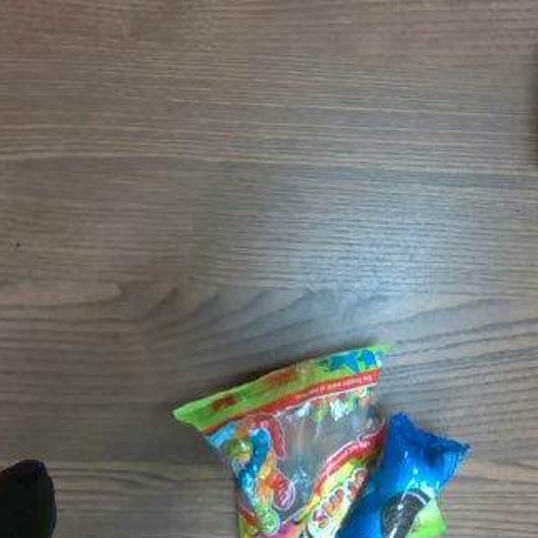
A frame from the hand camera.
The straight-line distance between the gripper tips and the gummy bag near (292, 425) is nine inches.
Measured against the claw, the blue Oreo pack near (422, 457) lies right.
The camera is separated from the blue Oreo pack near (422, 457) by thirteen inches.
